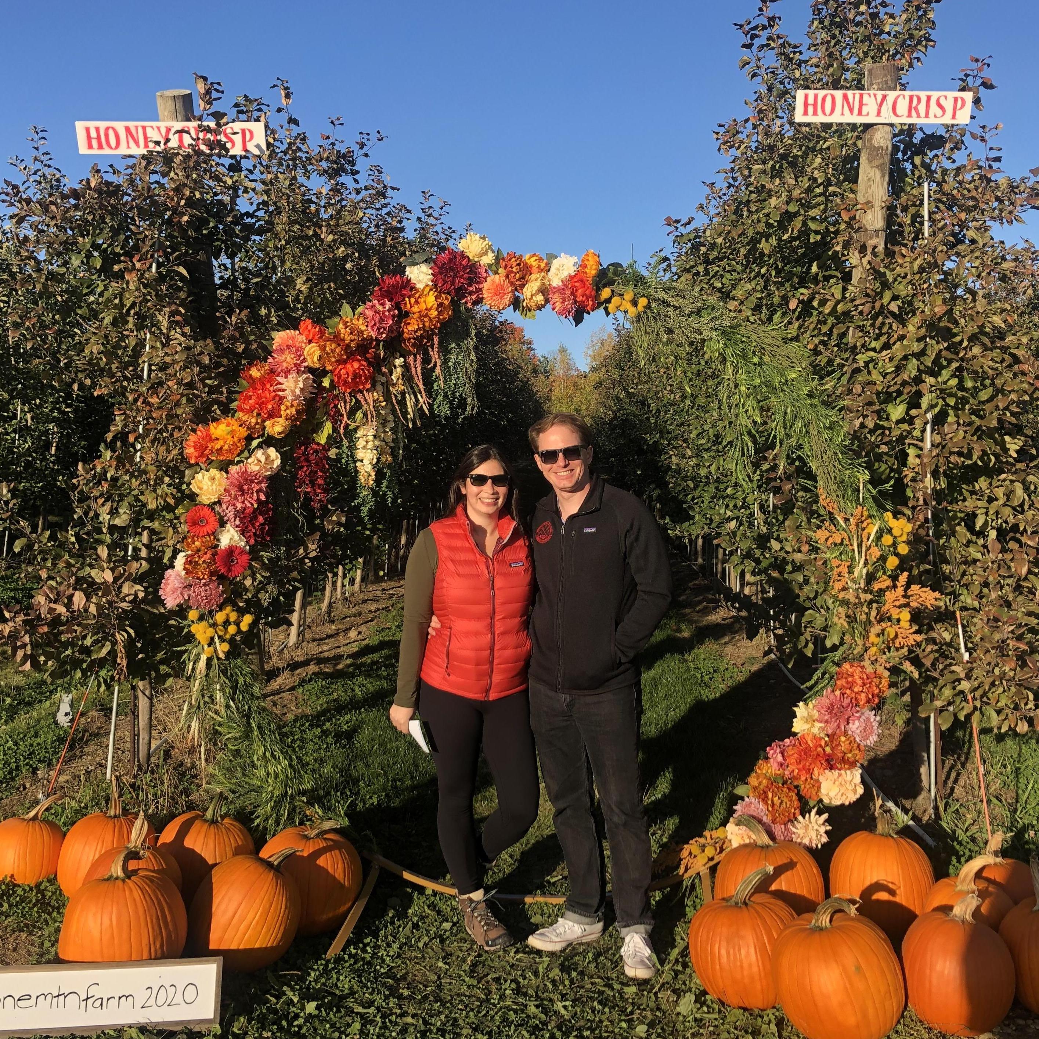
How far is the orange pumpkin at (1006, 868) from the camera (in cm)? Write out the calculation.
Opposite edges: (988, 841), (1031, 895)
Real span ≈ 21.6 cm
Span in the image = √((1031 - 988)² + (895 - 841)²) = 69 px
Focal length ≈ 840 px
Distance from the camera = focal length · real span / span in the image = 840 · 21.6 / 69 = 263.0 cm
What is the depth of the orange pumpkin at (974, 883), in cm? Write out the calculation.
Opposite edges: (933, 884), (1012, 905)
Real span ≈ 24.8 cm
Span in the image = √((1012 - 933)² + (905 - 884)²) = 82 px
Distance from the camera = focal length · real span / span in the image = 840 · 24.8 / 82 = 254.0 cm
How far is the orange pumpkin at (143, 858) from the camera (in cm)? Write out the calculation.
Opposite edges: (83, 879), (181, 879)
Real span ≈ 32.3 cm
Span in the image = 181 - 83 = 98 px
Distance from the camera = focal length · real span / span in the image = 840 · 32.3 / 98 = 276.9 cm
